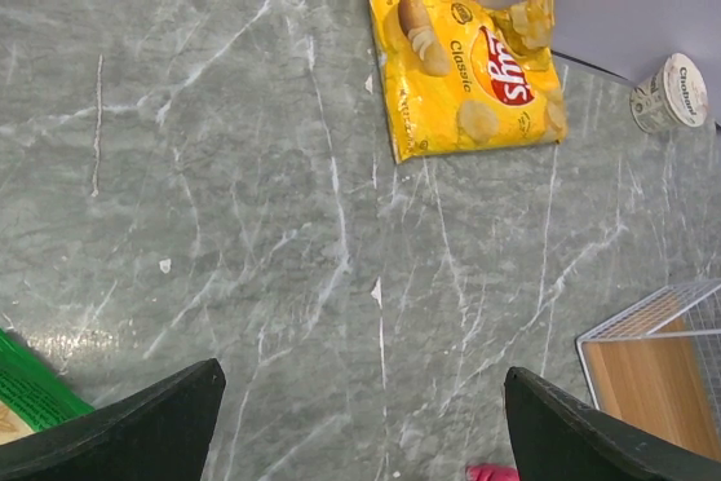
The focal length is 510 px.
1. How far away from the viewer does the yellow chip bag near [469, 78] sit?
~49.7 cm
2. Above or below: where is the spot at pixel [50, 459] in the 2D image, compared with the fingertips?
Below
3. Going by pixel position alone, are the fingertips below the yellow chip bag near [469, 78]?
Yes
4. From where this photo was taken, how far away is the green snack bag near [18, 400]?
~25.7 cm
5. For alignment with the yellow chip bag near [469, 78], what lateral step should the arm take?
Right 8.8 cm
